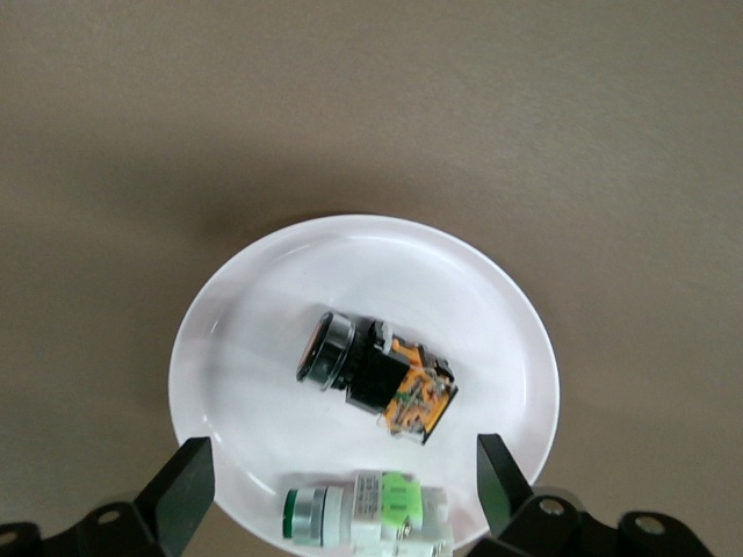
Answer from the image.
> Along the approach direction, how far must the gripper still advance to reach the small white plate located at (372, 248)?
50 millimeters
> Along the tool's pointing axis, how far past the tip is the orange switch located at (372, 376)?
31 millimeters
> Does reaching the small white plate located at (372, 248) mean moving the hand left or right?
right
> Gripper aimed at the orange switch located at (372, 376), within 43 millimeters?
yep
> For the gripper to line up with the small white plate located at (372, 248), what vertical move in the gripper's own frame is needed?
69 millimeters up
